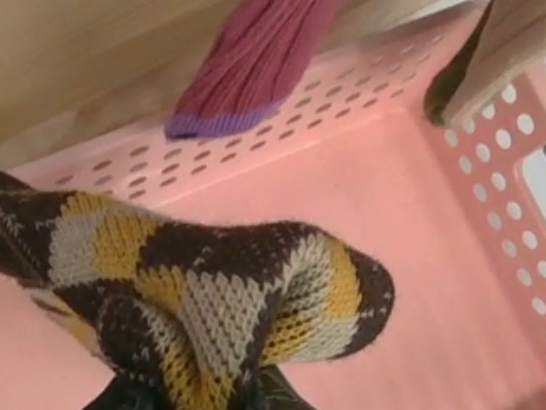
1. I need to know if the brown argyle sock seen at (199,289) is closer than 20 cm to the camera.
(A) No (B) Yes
(B) Yes
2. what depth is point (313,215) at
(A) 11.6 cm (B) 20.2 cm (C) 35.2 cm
(C) 35.2 cm
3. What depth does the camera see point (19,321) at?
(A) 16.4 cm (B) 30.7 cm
(B) 30.7 cm
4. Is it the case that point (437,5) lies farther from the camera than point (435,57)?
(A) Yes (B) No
(A) Yes
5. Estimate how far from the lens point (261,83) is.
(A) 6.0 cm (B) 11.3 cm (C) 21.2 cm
(C) 21.2 cm
